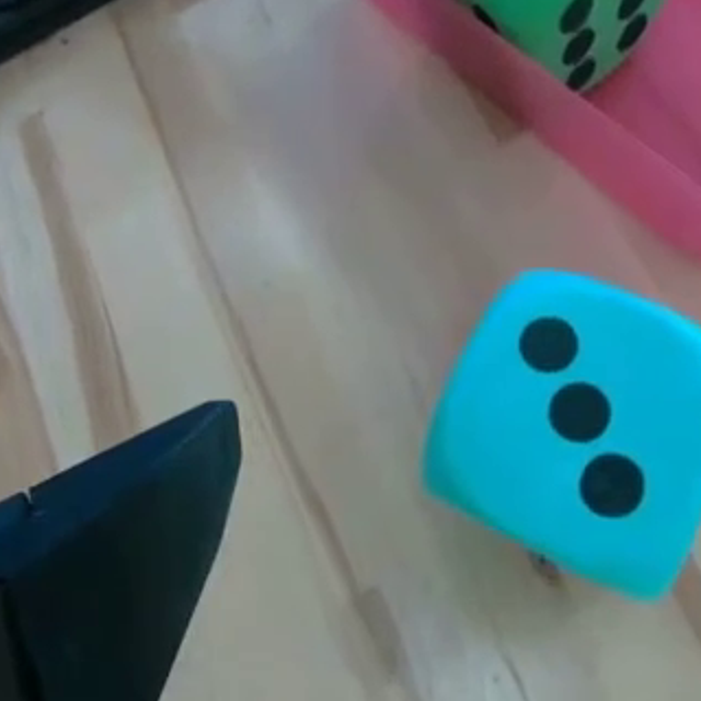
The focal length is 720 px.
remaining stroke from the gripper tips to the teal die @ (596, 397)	0.085 meters
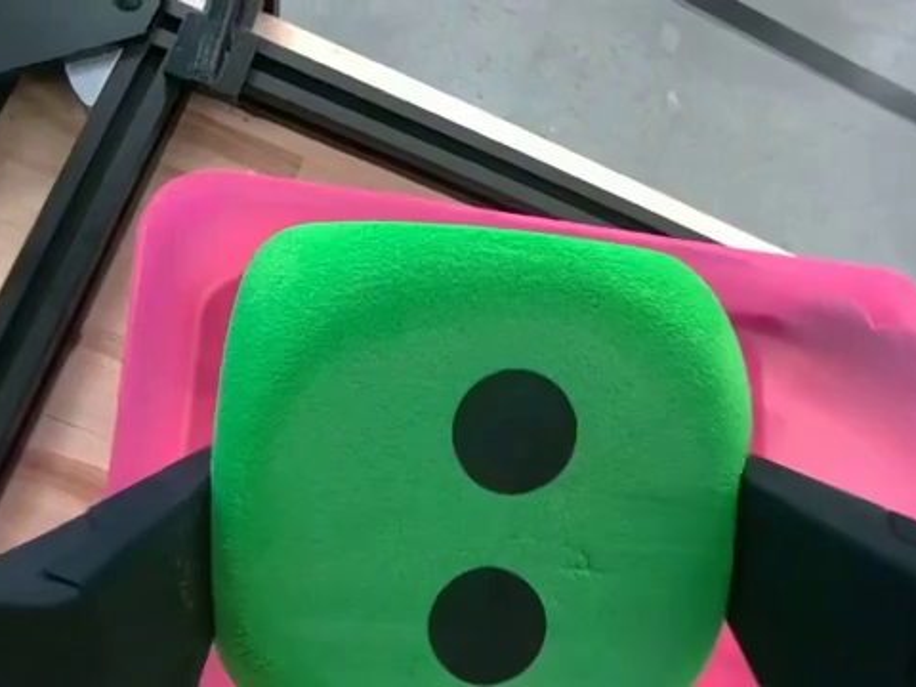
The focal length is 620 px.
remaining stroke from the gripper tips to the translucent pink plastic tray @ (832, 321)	0.126 meters
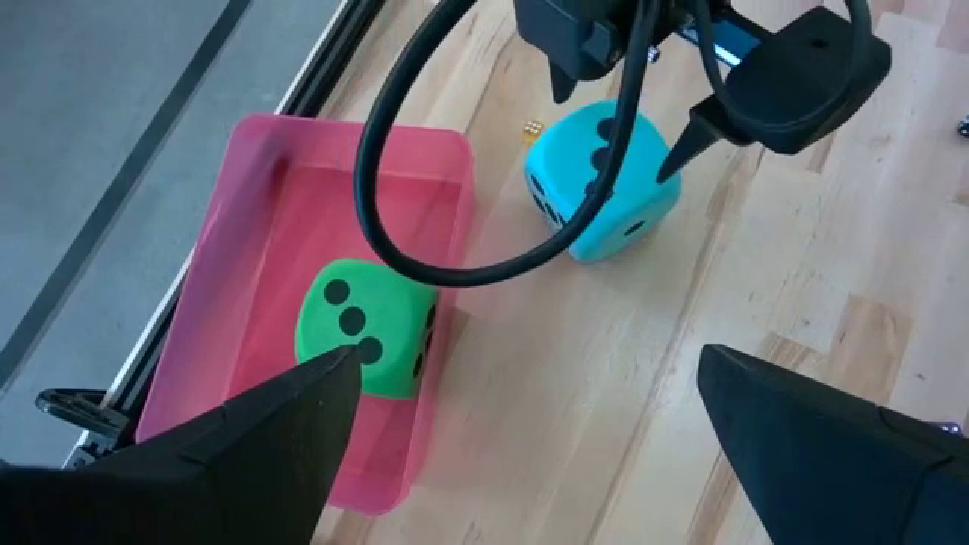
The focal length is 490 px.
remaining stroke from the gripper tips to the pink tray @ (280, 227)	0.308 meters
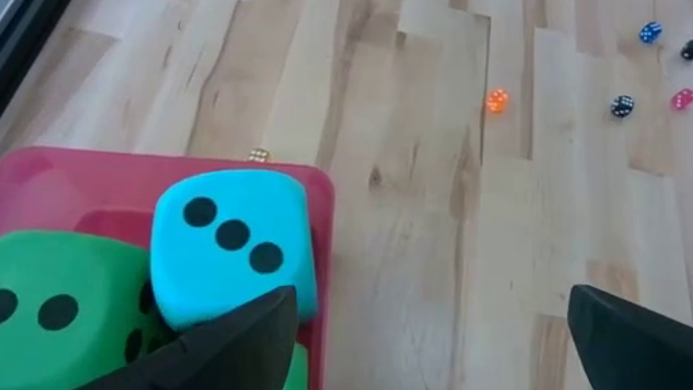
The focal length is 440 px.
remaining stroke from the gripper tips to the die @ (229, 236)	0.112 meters
